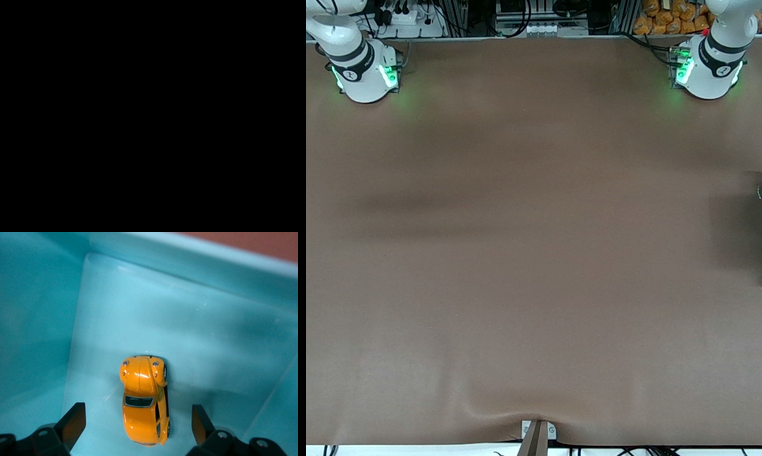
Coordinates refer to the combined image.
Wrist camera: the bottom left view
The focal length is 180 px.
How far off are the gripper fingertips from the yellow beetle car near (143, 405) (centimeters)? 1.1 cm
